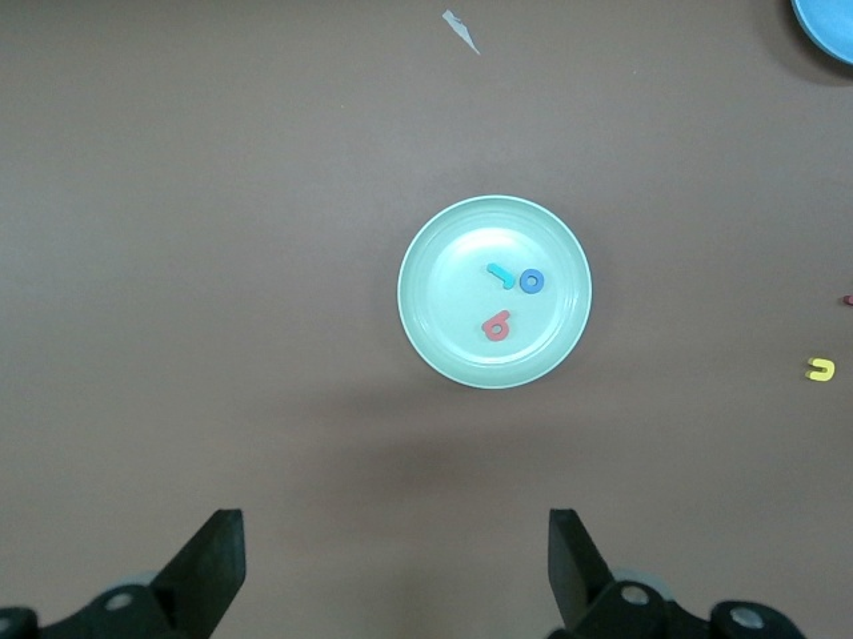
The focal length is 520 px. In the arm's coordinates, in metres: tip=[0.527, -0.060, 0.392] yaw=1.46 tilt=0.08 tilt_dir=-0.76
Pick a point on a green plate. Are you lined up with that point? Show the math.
Green plate: pixel (448, 333)
Spot straight below the gripper: (437, 330)
Offset right in the picture ≈ 0.011 m
Offset up in the picture ≈ -0.004 m
Picture right, in the arm's axes = (cos(yaw), sin(yaw)) = (cos(1.46), sin(1.46)) = (0.111, 0.994)
Picture up, in the arm's axes = (-sin(yaw), cos(yaw)) = (-0.994, 0.111)
Move = offset right · picture right + offset up · picture up = 0.011 · (0.111, 0.994) + (-0.004) · (-0.994, 0.111) = (0.005, 0.010) m
New position = tip + move = (0.527, -0.060) + (0.005, 0.010) = (0.532, -0.050) m
Distance to move = √(0.005² + 0.010²) = 0.011 m
Lined up (within 0.02 m)? 0.011 < 0.02, so yes
